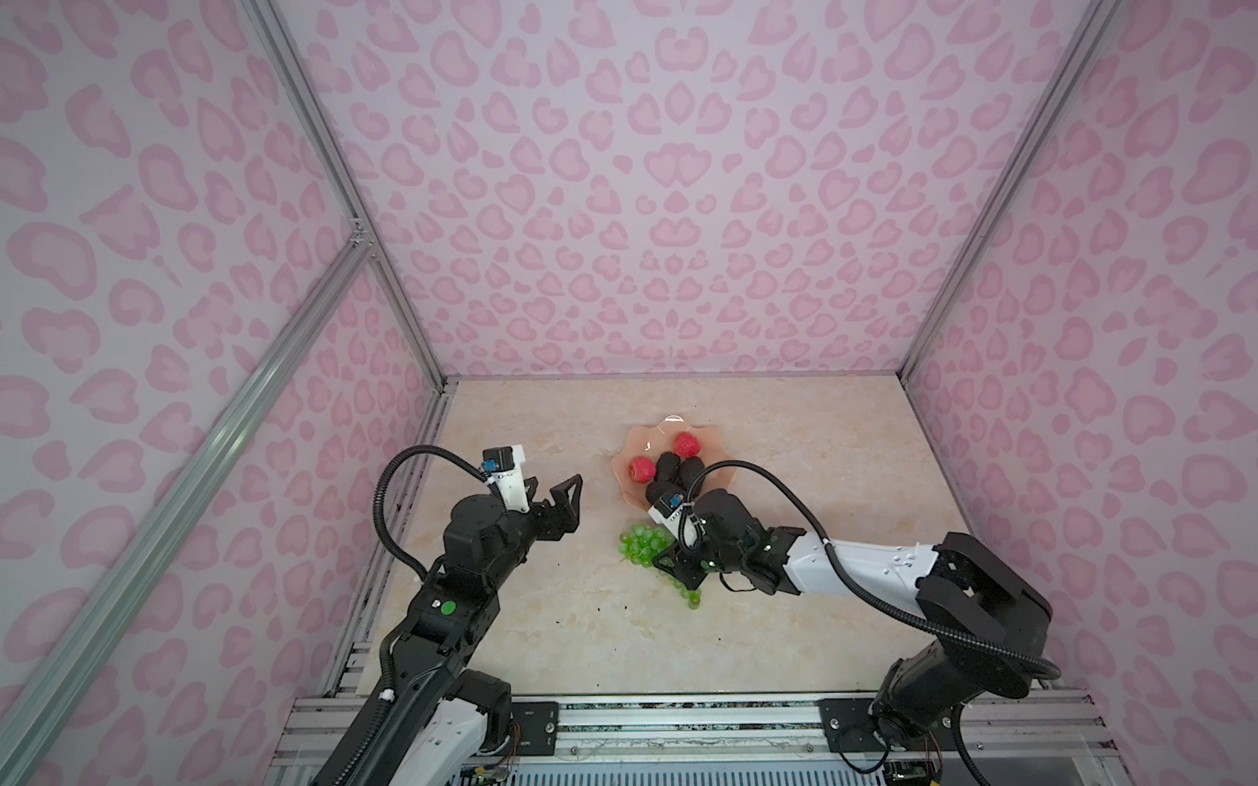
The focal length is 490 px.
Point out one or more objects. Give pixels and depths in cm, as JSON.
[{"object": "aluminium base rail", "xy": [532, 740], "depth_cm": 73.4}, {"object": "aluminium corner frame post", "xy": [277, 40], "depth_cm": 71.3}]
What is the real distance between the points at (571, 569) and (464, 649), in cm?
39.6
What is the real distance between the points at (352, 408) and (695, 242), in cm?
74.9
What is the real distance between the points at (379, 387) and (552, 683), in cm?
68.3
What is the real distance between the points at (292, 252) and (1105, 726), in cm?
146.2
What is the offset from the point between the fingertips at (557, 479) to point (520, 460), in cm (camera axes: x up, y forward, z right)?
3.7, -9.3, -3.2
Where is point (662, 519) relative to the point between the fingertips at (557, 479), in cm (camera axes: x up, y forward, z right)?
-6.6, 2.4, 16.3
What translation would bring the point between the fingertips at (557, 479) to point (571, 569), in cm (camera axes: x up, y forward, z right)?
-19.0, 16.6, -0.3
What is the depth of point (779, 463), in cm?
107.0
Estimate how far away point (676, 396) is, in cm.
119.6
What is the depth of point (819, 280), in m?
1.071
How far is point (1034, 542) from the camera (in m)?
0.885
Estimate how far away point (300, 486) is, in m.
0.803
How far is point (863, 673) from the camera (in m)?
0.804
